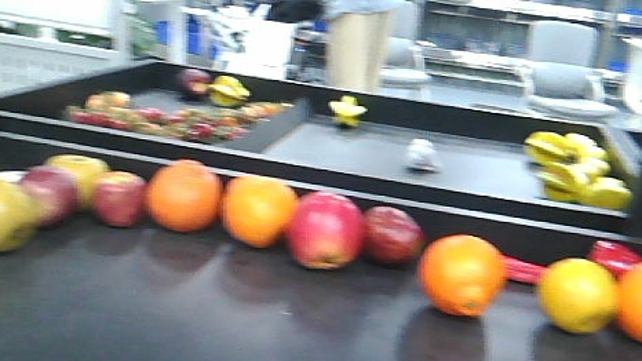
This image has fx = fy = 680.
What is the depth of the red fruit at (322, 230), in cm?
84.1
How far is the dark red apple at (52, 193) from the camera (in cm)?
85.6
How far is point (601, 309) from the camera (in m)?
0.754
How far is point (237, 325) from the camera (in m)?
0.711
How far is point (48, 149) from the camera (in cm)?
100.4
